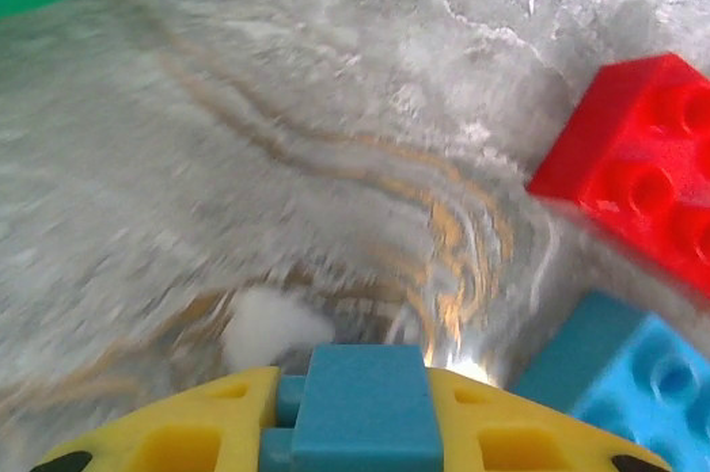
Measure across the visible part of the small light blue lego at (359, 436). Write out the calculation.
Actual span: about 2.3 cm
Edge pixels: (262, 436), (439, 436)
Apparent span = 439 - 262 = 177 px
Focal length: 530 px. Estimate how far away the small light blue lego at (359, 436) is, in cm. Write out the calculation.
Distance from the camera = focal length * actual span / apparent span = 530 * 2.3 / 177 = 6.9 cm
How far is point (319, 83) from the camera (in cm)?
10.2
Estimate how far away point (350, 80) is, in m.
0.103
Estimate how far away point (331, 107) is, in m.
0.103
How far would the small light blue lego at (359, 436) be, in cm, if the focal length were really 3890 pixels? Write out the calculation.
Distance from the camera = focal length * actual span / apparent span = 3890 * 2.3 / 177 = 50.5 cm
